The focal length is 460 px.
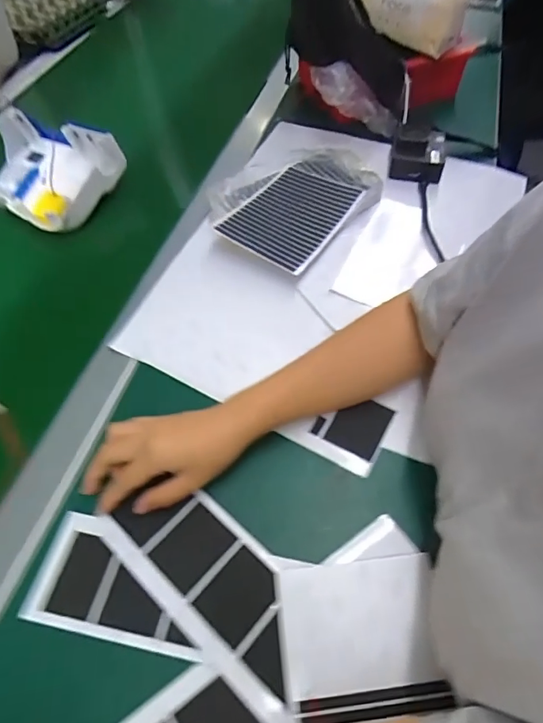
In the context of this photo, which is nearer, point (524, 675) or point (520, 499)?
point (524, 675)

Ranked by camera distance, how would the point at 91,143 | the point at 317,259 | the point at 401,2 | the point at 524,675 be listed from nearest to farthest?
the point at 524,675 → the point at 317,259 → the point at 91,143 → the point at 401,2

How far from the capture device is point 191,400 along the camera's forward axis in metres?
0.45

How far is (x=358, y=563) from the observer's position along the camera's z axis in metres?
0.36

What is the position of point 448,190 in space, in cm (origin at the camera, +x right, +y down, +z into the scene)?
(26.2, -25.3, 67.5)

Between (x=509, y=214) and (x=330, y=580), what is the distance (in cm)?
29.6

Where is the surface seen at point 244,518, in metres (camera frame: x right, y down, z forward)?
(-0.023, 0.131, 0.382)

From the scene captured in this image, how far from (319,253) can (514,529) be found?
0.38 metres

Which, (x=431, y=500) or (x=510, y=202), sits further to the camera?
(x=510, y=202)

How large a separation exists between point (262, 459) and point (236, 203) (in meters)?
0.33

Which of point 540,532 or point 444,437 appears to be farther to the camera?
point 444,437

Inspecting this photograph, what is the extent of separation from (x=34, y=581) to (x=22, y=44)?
93.8cm

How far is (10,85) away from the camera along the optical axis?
800 millimetres

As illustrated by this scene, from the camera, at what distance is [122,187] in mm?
644

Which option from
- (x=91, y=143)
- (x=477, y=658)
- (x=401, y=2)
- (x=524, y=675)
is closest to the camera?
(x=524, y=675)

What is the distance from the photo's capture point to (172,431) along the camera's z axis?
37.3cm

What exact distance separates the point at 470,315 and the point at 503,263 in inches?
1.67

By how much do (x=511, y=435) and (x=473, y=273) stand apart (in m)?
0.12

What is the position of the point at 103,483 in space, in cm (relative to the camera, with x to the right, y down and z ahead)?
(-14.3, 10.4, 39.4)

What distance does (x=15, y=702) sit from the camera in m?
0.32

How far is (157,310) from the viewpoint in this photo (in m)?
0.49

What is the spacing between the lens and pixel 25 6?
89.6cm

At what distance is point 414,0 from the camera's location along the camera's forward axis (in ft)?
2.18
